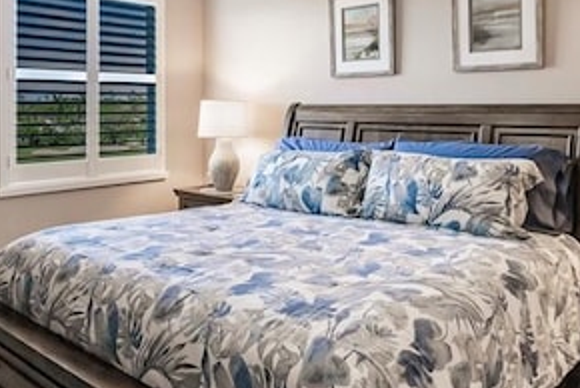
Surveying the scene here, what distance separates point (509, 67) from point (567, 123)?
18.0 inches

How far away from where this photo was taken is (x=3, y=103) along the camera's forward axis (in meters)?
3.64

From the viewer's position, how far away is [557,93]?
3.18m

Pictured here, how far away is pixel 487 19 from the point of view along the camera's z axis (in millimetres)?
3330

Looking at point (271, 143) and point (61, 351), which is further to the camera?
point (271, 143)

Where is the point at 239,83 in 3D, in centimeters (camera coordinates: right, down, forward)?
(-42, -90, 466)

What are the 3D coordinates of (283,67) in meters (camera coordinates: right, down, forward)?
(-0.06, -0.97, 4.37)

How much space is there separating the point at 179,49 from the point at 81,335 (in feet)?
10.1

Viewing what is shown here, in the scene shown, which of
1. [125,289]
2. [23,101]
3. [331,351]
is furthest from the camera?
[23,101]

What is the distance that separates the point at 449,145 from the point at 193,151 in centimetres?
238

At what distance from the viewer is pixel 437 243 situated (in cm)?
251

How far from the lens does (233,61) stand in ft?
15.3

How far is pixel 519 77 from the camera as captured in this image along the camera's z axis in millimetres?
3289

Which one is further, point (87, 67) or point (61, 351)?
point (87, 67)

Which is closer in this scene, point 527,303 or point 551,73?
point 527,303

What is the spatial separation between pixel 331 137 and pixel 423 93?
2.17 feet

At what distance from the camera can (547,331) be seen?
233cm

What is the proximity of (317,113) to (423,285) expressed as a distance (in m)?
2.30

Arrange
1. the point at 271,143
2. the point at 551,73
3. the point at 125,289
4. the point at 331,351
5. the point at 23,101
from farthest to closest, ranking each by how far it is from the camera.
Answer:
the point at 271,143 > the point at 23,101 > the point at 551,73 > the point at 125,289 > the point at 331,351

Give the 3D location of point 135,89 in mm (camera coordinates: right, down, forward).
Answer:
(-1188, -813, 4405)

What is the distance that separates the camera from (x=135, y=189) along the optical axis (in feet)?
14.7

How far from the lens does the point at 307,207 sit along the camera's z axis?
3.23 meters

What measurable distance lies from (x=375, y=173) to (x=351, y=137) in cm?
78
